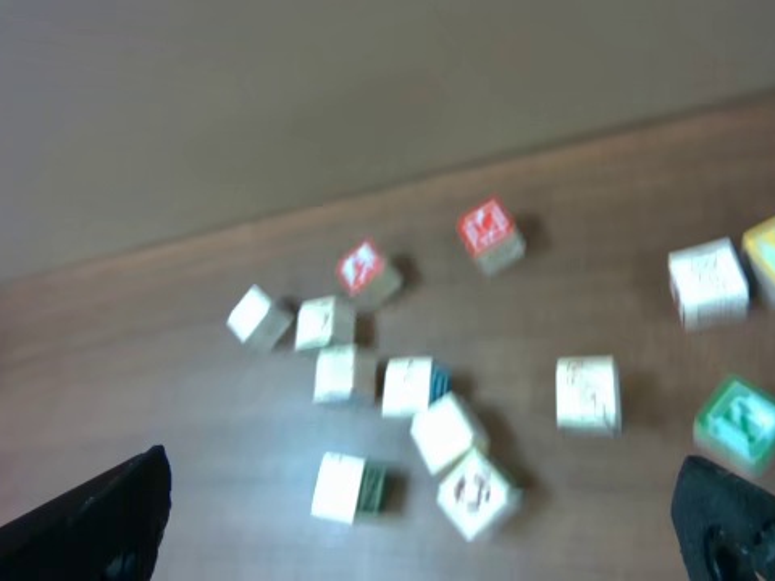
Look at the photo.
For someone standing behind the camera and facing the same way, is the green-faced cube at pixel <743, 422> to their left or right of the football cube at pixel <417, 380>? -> right
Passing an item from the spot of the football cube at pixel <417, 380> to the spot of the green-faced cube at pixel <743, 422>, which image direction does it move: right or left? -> right
